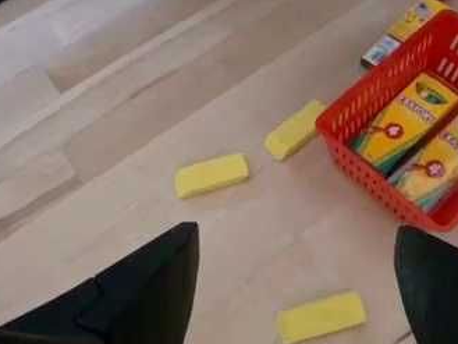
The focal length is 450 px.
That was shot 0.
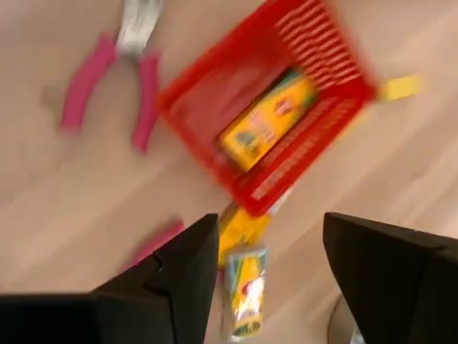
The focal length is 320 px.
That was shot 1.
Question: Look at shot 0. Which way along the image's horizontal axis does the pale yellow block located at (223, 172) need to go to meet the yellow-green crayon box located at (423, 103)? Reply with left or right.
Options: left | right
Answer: right

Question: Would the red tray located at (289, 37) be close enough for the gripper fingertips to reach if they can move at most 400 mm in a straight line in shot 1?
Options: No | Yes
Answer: Yes

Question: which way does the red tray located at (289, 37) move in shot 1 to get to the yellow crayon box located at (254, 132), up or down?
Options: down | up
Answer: down

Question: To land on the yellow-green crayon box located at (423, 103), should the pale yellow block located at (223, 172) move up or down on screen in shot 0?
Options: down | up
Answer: up

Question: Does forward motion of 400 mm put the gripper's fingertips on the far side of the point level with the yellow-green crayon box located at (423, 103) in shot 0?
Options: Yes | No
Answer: Yes

